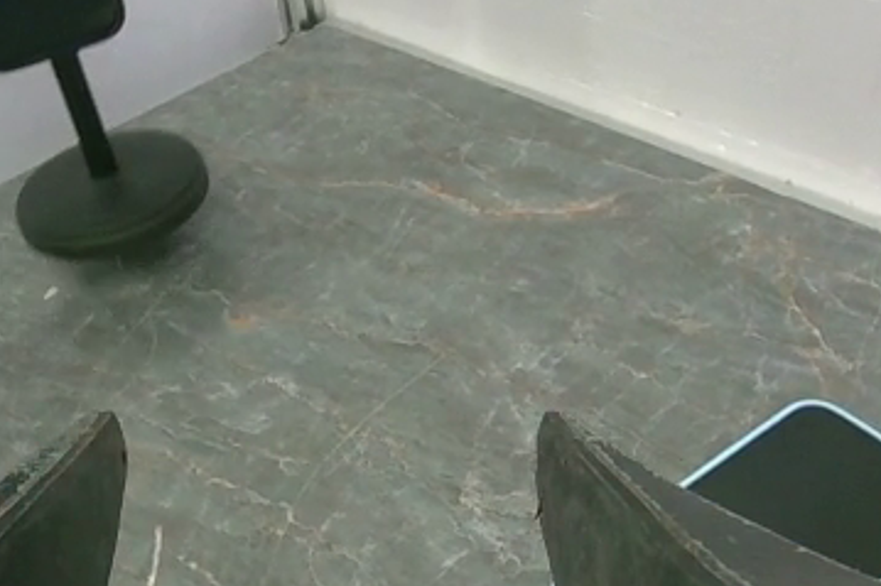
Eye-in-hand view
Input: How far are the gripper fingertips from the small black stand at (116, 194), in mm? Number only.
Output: 409
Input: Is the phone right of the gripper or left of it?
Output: right
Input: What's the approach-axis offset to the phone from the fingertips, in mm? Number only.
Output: 104
